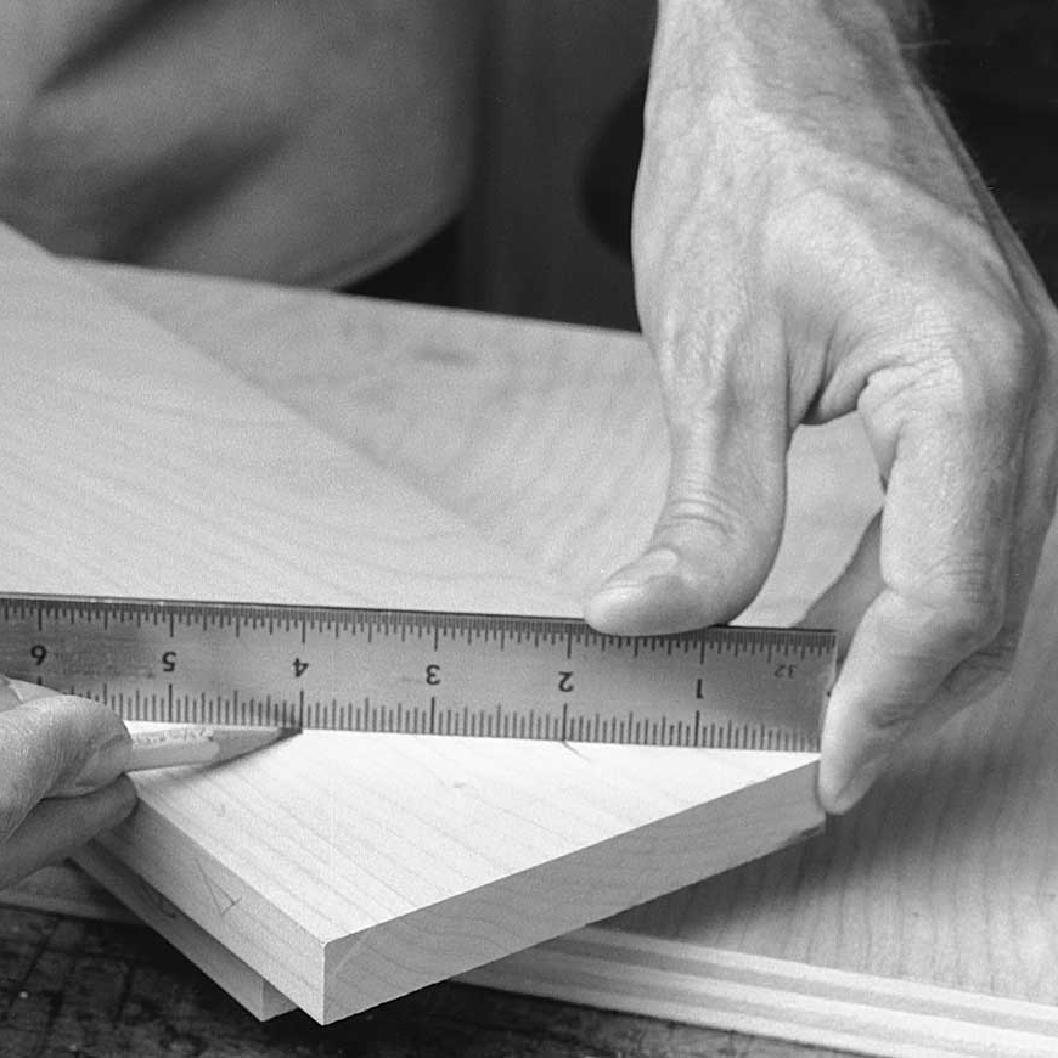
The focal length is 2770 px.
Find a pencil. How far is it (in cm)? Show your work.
Pixel: (198, 744)
Endpoints: (131, 753), (297, 732)
Size in pixels = sqrt((297 - 131)**2 + (753 - 732)**2) = 167 px
Actual size ~ 3.1 cm
Distance from the camera = focal length * actual size / size in pixels = 2770 * 3.1 / 167 = 51.4 cm
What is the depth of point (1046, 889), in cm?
56.0
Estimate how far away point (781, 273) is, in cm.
55.4
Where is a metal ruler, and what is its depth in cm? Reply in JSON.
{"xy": [415, 673], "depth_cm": 53.9}
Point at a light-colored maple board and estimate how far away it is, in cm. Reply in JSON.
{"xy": [169, 510], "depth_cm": 60.2}
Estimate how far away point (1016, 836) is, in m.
0.57
